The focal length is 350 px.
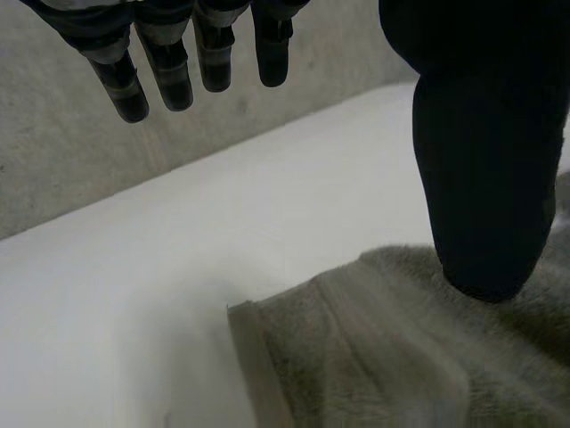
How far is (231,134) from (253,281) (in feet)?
1.56

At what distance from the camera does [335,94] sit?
0.85m

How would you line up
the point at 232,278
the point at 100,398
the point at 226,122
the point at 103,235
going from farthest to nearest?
the point at 226,122, the point at 103,235, the point at 232,278, the point at 100,398

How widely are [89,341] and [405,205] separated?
0.33 metres

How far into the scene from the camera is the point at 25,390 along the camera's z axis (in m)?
0.25

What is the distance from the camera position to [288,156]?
1.924 ft

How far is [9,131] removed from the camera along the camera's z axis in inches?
20.34

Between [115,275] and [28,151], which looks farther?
[28,151]

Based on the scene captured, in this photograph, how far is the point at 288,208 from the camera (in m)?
0.43

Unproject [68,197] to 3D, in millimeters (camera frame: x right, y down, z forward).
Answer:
(-365, -33, 581)

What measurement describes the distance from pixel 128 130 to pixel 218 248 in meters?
0.36

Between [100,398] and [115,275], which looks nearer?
[100,398]

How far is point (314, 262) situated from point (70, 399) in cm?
21.1

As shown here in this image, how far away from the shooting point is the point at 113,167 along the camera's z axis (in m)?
0.61

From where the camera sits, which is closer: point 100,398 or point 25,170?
point 100,398

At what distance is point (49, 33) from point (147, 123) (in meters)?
0.18

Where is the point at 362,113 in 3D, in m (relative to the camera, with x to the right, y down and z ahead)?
(0.160, -0.214, 0.723)

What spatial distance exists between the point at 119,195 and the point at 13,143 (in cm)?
16.5

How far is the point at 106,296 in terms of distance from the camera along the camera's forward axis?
0.34 metres

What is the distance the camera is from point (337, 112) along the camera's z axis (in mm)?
780

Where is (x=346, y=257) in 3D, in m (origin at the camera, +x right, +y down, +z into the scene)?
(0.056, 0.037, 0.324)

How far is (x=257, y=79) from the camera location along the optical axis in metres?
0.73

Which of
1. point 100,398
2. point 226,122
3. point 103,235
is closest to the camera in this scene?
point 100,398
